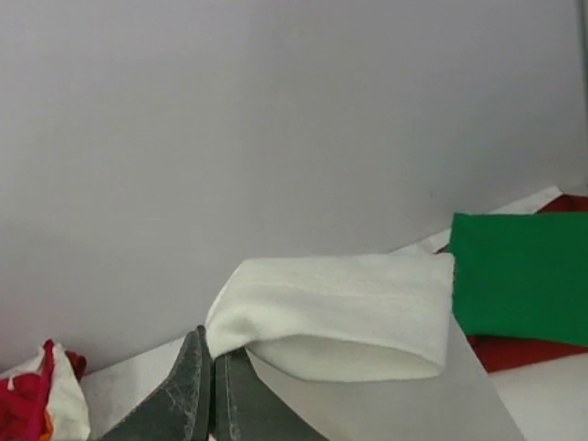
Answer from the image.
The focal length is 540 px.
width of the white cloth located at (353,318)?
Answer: 32 mm
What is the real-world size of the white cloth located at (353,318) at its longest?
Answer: 61 mm
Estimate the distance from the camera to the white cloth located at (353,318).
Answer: 133 mm
